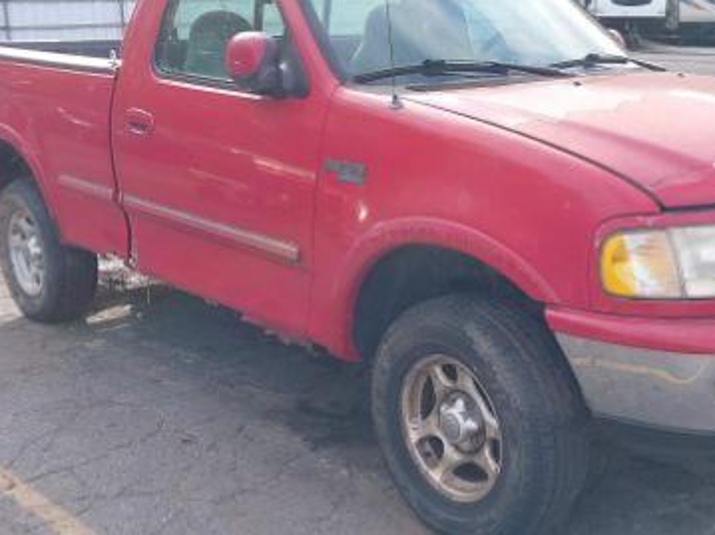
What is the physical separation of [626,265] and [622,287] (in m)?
0.06

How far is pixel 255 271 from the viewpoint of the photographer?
4.27 meters

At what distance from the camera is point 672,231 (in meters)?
3.00

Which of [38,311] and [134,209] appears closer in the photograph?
[134,209]

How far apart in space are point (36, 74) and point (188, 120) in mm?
1356

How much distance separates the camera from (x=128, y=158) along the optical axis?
4848mm

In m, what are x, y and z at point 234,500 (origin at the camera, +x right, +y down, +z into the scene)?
(-0.43, 0.81, 4.02)

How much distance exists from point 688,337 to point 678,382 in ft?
0.42

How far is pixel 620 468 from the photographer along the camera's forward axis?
4.14 meters

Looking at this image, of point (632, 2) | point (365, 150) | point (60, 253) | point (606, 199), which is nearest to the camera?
point (606, 199)

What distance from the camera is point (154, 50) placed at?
15.6 feet

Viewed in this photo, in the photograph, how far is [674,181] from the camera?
3.04 meters

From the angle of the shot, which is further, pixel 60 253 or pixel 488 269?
pixel 60 253

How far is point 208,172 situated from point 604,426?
6.31 ft

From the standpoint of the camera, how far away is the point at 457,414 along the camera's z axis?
352 cm

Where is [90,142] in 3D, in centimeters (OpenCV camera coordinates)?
(-119, -56, 512)

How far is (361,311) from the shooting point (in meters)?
3.92

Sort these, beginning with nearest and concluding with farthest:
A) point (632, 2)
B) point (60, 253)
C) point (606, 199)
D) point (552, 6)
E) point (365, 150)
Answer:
point (606, 199), point (365, 150), point (552, 6), point (60, 253), point (632, 2)

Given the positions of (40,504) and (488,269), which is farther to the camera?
(40,504)

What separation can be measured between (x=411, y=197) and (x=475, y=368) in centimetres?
56

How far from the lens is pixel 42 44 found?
722 cm

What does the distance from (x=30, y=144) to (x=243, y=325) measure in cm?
139

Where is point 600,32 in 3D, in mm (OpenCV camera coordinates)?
(1053, -1021, 4768)
